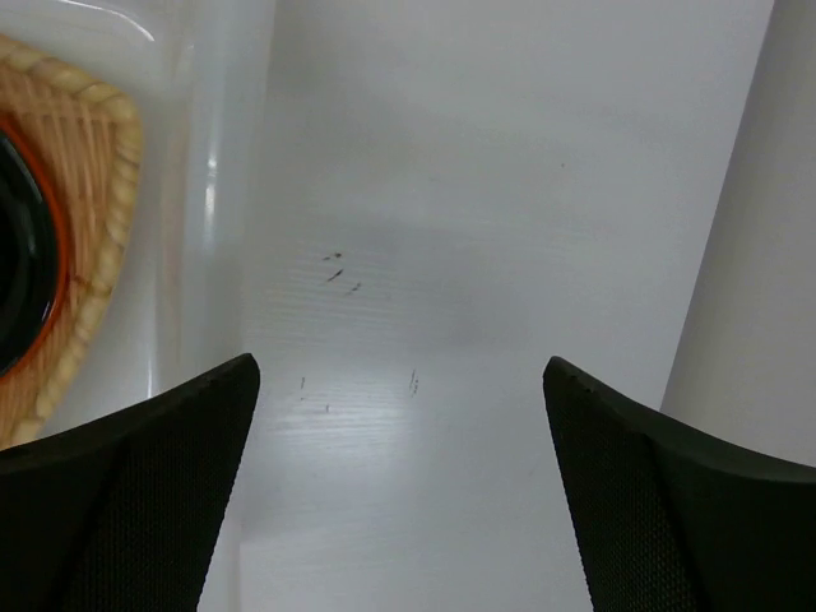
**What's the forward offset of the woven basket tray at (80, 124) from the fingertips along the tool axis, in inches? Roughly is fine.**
4 in.

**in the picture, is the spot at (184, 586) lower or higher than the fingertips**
Lower.

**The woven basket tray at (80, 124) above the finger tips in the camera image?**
Yes.

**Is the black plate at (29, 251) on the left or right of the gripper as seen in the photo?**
Left.

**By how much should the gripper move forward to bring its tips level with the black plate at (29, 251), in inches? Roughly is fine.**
2 in.

